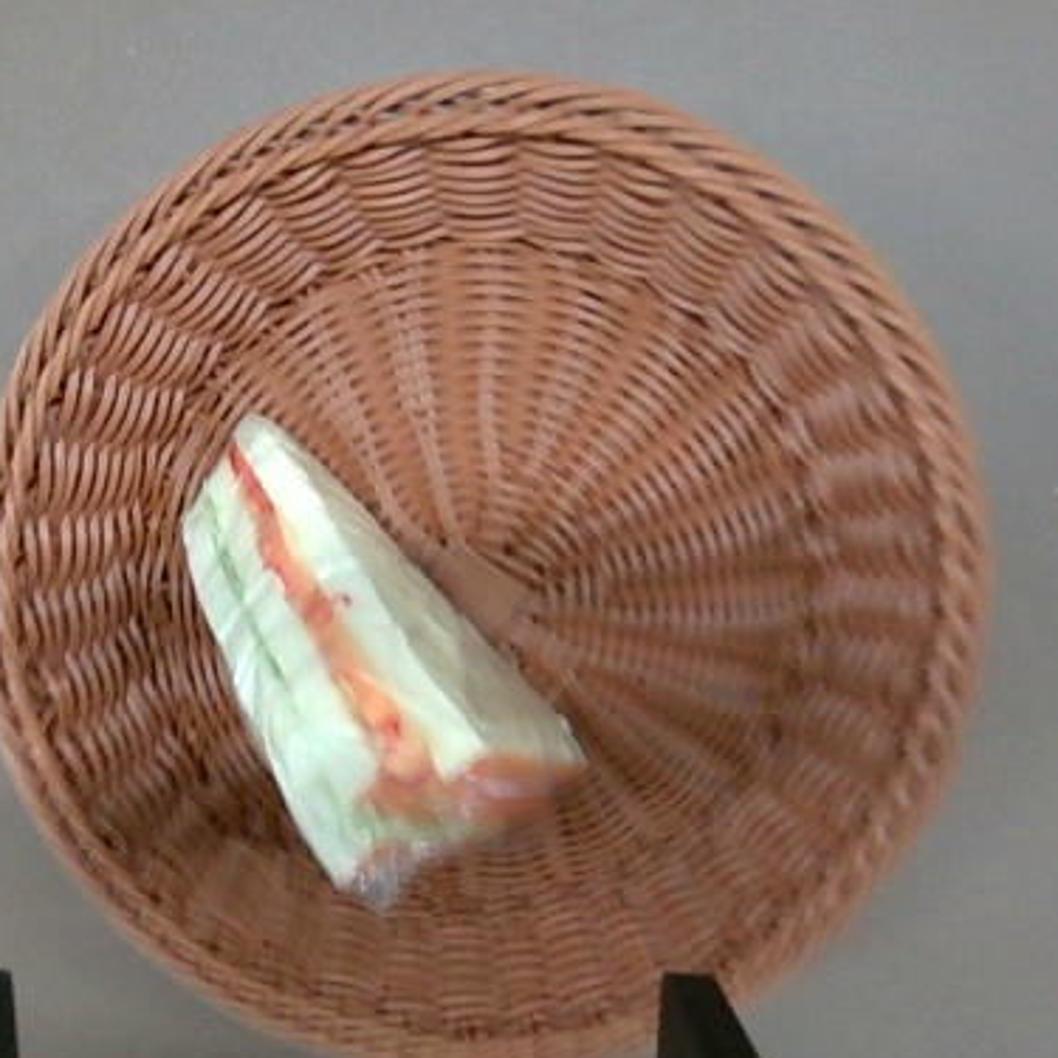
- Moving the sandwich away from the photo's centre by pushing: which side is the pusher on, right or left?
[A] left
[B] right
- B
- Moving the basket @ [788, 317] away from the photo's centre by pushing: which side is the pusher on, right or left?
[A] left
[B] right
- A
